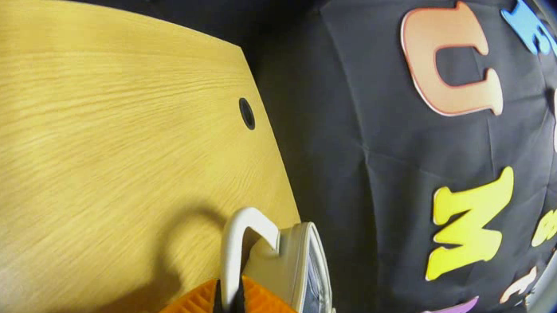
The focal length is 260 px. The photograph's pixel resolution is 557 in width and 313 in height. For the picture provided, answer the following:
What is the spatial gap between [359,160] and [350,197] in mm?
102

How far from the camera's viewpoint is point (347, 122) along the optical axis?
1.641 feet

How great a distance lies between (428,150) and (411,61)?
21.7 centimetres

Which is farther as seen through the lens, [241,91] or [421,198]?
[421,198]

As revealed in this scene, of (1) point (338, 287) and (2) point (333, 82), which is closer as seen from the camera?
(2) point (333, 82)

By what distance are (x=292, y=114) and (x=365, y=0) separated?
1.060ft

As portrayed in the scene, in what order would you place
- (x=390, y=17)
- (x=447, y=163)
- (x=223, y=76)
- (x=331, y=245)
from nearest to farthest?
(x=223, y=76), (x=390, y=17), (x=447, y=163), (x=331, y=245)

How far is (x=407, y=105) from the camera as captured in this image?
469 mm

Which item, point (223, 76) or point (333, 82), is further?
point (333, 82)

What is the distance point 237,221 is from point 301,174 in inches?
16.54

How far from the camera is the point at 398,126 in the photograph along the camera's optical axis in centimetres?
48.7

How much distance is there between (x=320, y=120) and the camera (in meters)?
0.508

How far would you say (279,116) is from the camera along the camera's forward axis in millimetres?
522

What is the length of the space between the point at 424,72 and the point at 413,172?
0.815 ft

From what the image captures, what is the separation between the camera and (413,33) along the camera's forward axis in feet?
1.341

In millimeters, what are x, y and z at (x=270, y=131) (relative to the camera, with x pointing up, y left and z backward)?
(58, 15, -520)

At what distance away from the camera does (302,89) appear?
489 mm

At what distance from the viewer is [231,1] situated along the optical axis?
423mm

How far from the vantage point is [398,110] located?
476 mm

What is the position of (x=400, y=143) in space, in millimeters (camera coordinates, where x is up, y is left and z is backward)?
(34, -264, -500)

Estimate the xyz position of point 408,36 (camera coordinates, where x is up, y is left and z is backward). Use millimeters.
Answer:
(279, -277, -413)

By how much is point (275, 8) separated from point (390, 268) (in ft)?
2.611

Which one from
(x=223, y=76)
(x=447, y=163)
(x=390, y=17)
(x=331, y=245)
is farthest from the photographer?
(x=331, y=245)
